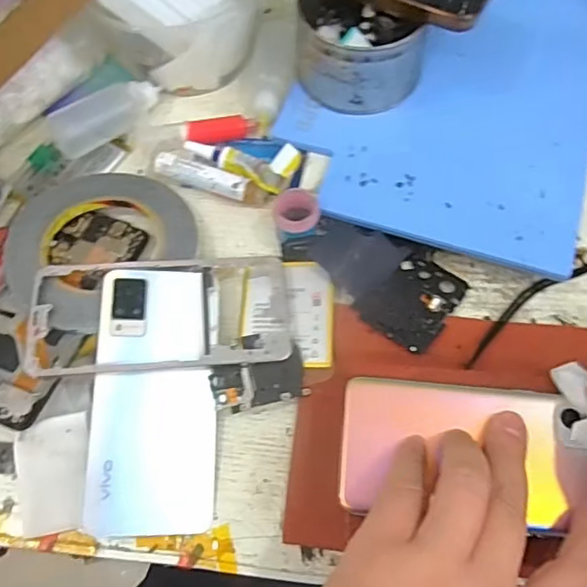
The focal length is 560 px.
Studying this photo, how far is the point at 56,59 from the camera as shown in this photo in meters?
0.42

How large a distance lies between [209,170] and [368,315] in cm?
15.7

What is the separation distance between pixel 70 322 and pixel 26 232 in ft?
0.24

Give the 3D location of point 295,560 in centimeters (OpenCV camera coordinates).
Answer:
(0.1, 14.7, 30.7)

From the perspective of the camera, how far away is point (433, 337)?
13.91 inches

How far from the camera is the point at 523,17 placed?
44.4 centimetres

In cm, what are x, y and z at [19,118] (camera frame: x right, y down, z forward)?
(-20.7, -13.3, 42.1)

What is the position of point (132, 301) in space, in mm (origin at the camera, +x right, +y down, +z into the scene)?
(-101, 5, 348)

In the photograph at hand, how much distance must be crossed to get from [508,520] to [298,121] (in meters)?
0.30

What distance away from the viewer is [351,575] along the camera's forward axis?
0.754 ft

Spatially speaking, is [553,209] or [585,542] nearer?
[585,542]

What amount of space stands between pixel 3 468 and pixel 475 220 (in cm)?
33.6

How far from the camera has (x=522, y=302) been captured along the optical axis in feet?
1.22

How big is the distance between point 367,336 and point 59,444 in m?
0.20

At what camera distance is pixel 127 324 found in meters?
0.34

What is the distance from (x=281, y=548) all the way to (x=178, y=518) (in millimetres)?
61

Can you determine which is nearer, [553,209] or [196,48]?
[553,209]

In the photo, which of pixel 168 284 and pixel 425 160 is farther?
pixel 425 160

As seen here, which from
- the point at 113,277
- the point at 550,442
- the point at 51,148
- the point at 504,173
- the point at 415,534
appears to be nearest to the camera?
the point at 415,534

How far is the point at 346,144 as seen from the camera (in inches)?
15.81

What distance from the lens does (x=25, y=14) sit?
35.7 cm

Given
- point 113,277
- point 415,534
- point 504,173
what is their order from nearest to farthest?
point 415,534
point 113,277
point 504,173

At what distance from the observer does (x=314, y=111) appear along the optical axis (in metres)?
0.41
